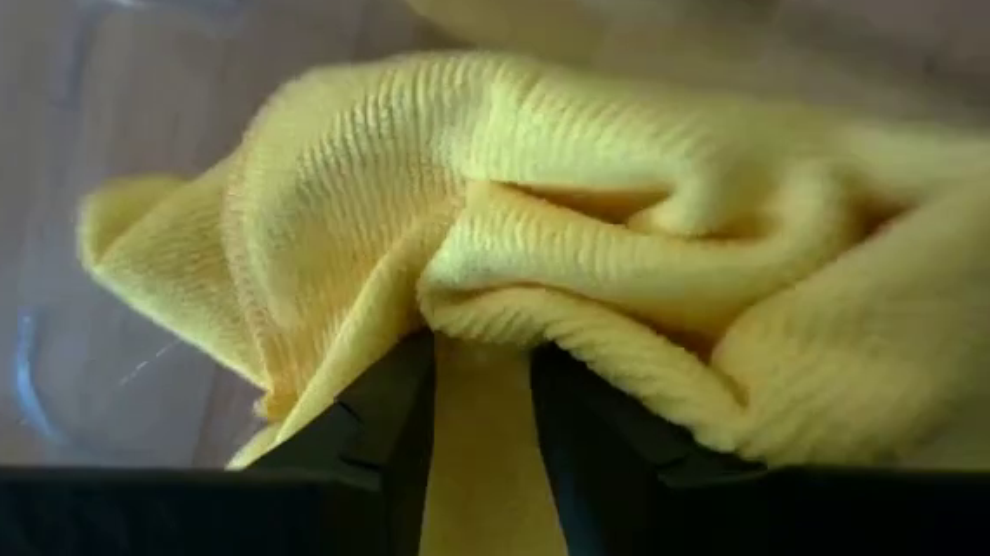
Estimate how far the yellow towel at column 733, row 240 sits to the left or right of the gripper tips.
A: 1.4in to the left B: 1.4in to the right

B

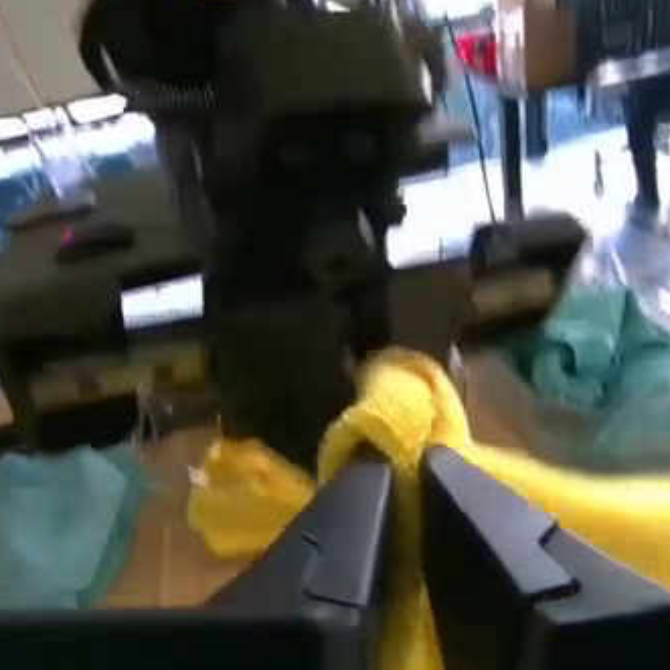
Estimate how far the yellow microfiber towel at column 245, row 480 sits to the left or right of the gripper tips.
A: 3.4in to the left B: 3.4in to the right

A

